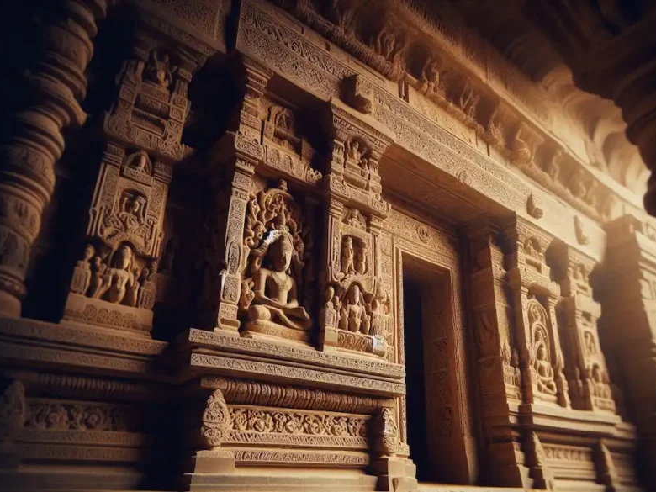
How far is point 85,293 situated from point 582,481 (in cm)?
506

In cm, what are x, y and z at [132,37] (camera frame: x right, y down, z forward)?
(-123, -132, 322)

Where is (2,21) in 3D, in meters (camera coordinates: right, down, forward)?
(-1.80, -1.24, 2.83)

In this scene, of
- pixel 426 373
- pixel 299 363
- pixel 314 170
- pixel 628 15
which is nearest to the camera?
pixel 628 15

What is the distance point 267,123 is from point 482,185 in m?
2.52

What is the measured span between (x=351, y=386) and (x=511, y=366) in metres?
2.53

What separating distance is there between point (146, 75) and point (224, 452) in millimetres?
2355

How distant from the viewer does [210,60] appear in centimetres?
359

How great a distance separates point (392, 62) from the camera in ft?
15.8

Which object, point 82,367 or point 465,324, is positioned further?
point 465,324

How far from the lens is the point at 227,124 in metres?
3.64

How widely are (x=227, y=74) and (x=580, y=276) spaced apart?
16.3ft

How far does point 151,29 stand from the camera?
3.24m

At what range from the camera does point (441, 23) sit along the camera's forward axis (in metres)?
5.30

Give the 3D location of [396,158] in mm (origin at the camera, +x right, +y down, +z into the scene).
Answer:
(630, -802, 4663)

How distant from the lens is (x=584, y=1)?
7.98 ft

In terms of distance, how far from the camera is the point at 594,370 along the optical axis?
5.83 meters

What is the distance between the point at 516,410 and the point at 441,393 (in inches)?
28.5

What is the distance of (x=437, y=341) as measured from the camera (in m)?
5.36

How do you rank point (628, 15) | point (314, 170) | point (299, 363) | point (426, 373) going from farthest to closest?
point (426, 373) → point (314, 170) → point (299, 363) → point (628, 15)

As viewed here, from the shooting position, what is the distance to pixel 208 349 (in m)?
2.69

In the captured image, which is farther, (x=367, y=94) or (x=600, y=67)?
(x=367, y=94)

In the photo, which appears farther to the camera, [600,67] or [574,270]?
[574,270]
